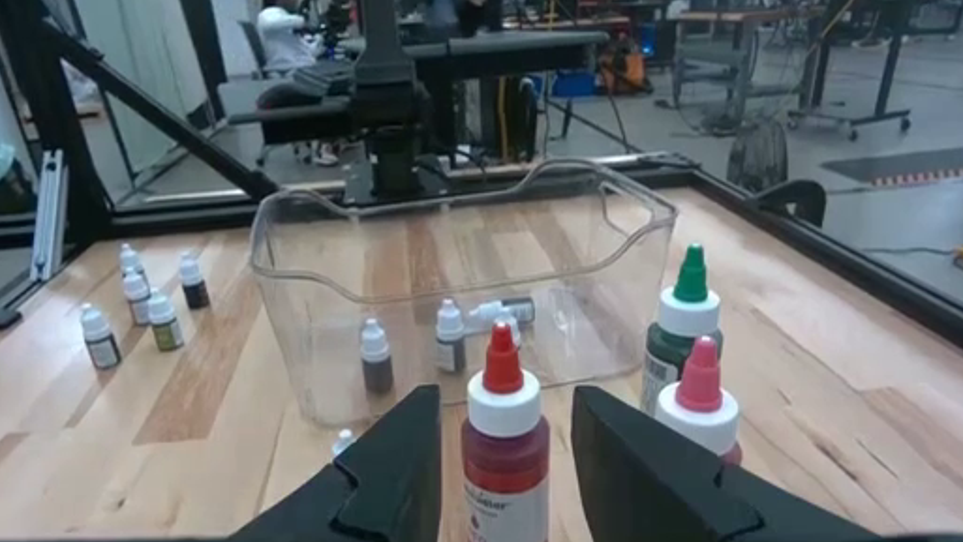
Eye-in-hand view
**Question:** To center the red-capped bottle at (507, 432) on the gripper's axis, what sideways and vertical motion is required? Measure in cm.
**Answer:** 1 centimetre to the right / 7 centimetres down

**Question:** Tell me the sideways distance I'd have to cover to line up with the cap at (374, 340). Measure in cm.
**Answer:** 5 centimetres to the left

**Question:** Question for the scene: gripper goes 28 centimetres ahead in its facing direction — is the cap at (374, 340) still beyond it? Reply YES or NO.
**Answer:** NO

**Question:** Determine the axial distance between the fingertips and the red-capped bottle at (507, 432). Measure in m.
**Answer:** Approx. 0.09 metres

